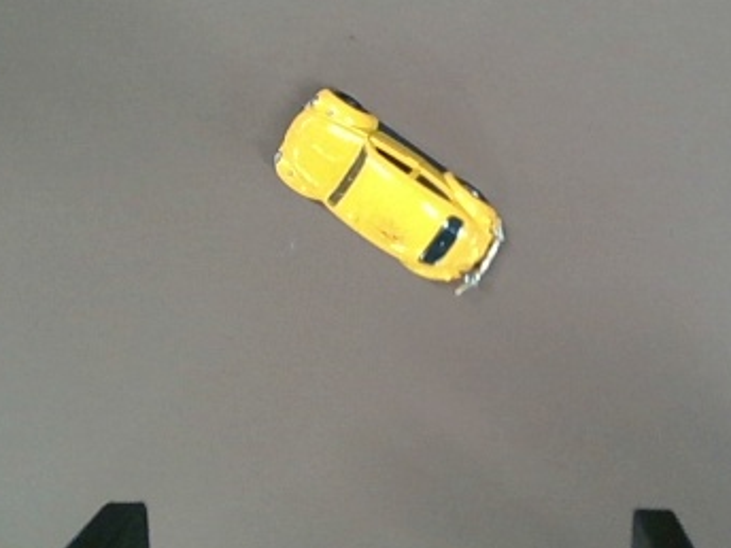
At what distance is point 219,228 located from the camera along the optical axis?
0.411 metres

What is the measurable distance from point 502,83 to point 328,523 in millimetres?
243

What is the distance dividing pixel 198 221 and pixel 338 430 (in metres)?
0.126

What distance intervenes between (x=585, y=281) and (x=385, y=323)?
99 mm

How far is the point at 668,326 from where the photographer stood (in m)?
0.378

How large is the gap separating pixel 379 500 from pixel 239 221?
0.159 metres

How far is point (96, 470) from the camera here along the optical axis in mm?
461

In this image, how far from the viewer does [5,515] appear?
1.575 ft

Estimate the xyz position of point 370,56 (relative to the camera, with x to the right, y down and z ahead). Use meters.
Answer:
(0.003, -0.100, 0.374)

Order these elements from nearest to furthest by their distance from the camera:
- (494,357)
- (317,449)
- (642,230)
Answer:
(642,230), (494,357), (317,449)

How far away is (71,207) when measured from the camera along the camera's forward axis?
423 mm

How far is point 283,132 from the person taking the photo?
0.392m

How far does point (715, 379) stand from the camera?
1.246 ft

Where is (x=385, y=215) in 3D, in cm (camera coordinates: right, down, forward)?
(0.9, -2.5, 35.5)

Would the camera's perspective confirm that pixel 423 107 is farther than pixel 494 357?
No

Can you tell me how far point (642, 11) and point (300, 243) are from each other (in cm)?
19.1

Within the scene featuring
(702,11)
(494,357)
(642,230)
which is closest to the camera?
(702,11)

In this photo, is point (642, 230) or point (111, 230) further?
point (111, 230)

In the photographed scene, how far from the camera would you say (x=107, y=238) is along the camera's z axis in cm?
42.4

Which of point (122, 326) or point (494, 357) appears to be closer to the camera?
point (494, 357)

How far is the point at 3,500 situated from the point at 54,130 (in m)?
0.209

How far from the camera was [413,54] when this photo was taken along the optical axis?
1.213ft

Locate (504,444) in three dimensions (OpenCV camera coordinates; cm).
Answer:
(7.0, 8.5, 41.0)
